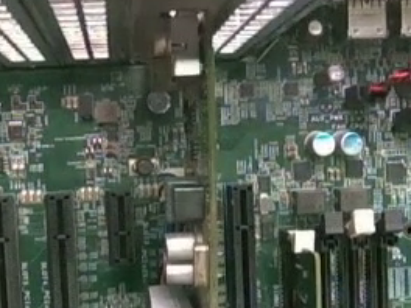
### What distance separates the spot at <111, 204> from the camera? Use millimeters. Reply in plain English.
Measured from the camera, the spot at <111, 204> is 205 millimeters away.

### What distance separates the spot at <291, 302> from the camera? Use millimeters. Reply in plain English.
Measured from the camera, the spot at <291, 302> is 214 millimeters away.

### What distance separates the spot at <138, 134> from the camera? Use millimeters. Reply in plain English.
Measured from the camera, the spot at <138, 134> is 213 millimeters away.

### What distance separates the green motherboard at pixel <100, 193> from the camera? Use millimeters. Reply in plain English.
Measured from the camera, the green motherboard at pixel <100, 193> is 211 millimeters away.

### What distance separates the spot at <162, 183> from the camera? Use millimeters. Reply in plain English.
Measured from the camera, the spot at <162, 183> is 213 millimeters away.

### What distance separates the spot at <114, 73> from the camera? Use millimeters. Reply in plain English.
Measured from the camera, the spot at <114, 73> is 212 millimeters away.

